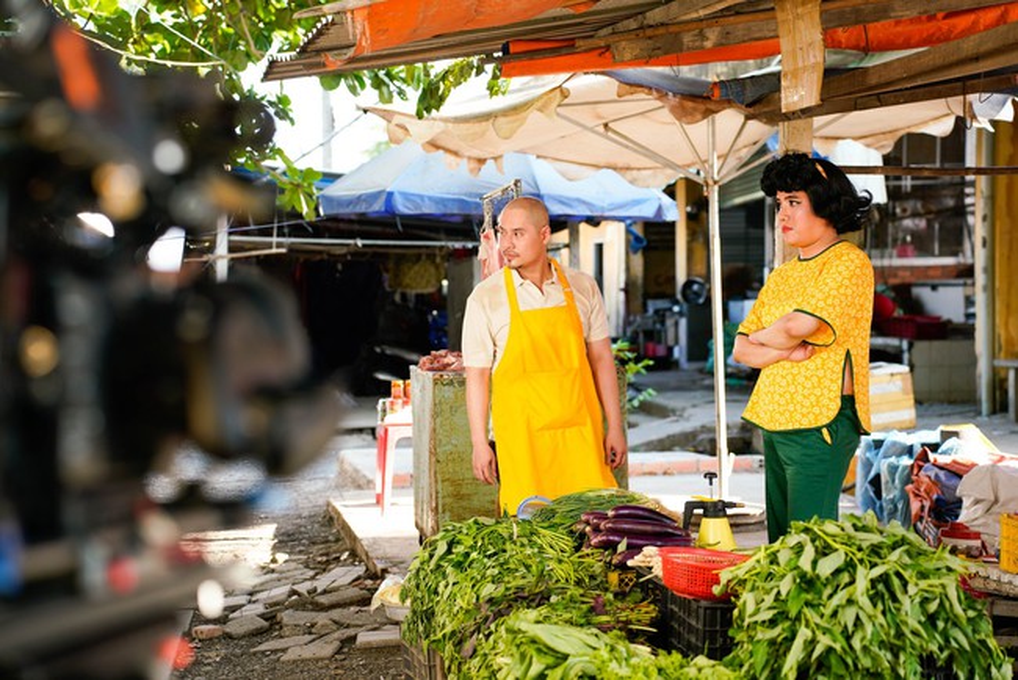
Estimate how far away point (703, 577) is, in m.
3.523
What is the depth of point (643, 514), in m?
4.059
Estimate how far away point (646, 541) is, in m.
3.953
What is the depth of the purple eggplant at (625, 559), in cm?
390.5
